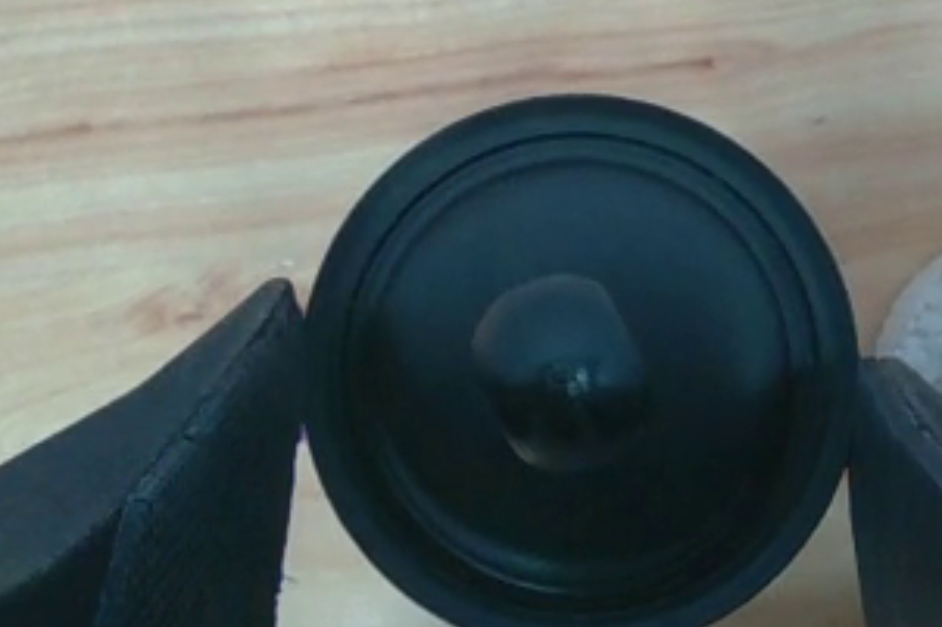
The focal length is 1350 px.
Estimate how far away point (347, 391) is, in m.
0.132
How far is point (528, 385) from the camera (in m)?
0.119
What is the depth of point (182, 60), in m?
0.267
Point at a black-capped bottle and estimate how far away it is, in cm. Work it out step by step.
Location: (659, 223)
Edges: (310, 374), (849, 374)
Size in pixels = 849 − 310 = 539 px
Actual size ≈ 5.3 cm
Distance = focal length × actual size ÷ size in pixels = 1350 × 5.3 ÷ 539 = 13.3 cm
